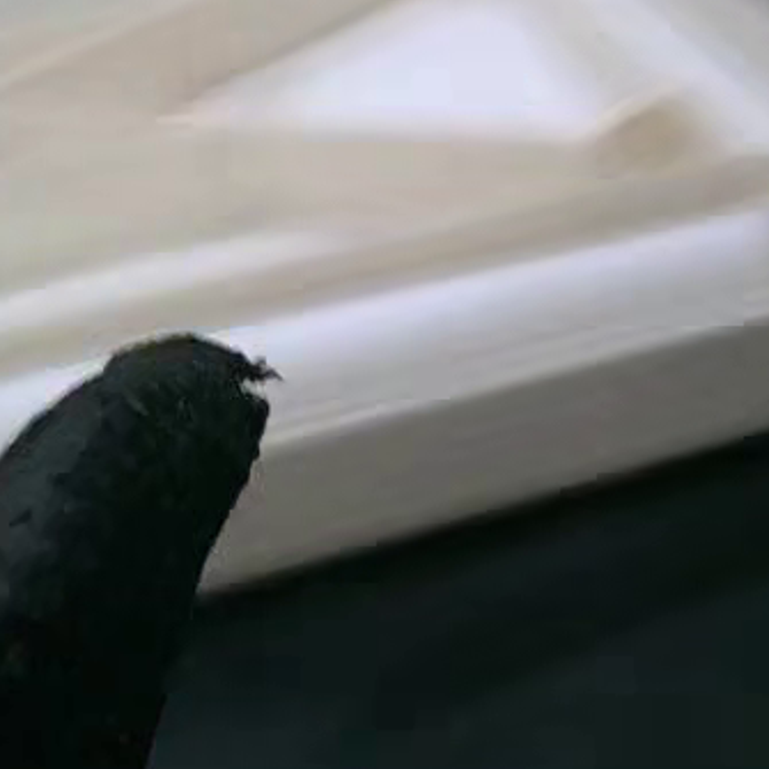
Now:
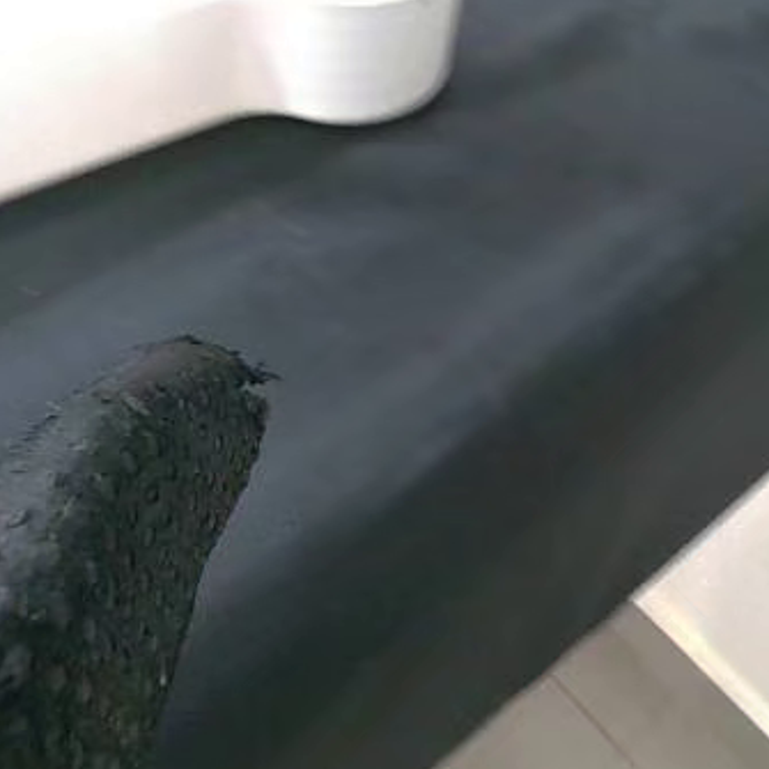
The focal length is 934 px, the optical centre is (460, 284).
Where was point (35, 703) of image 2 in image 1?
on the gripper
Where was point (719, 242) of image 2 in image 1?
out of view
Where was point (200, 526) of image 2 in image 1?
on the gripper
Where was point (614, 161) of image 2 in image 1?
out of view
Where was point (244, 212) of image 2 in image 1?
out of view
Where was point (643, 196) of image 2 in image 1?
out of view
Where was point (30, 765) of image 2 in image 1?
on the gripper
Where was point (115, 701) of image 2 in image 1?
on the gripper
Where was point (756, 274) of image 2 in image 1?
out of view
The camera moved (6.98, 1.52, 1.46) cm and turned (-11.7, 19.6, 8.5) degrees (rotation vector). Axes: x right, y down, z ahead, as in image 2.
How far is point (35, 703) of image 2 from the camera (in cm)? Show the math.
Match in image 1: it moves with the camera, so can't triangulate
Depth ≈ 6.0 cm
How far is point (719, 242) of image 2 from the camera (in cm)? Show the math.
Match in image 1: out of view, so can't triangulate
Depth ≈ 23.4 cm
